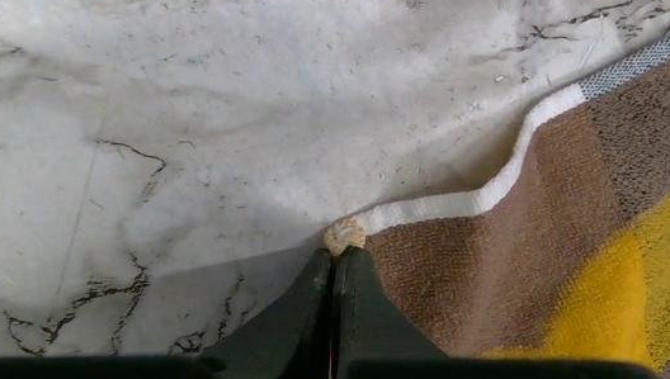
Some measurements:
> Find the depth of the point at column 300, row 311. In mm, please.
approx. 98 millimetres
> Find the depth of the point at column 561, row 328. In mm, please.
approx. 180 millimetres
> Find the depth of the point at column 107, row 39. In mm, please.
approx. 121 millimetres
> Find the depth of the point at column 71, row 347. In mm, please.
approx. 131 millimetres
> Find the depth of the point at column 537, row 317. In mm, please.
approx. 179 millimetres
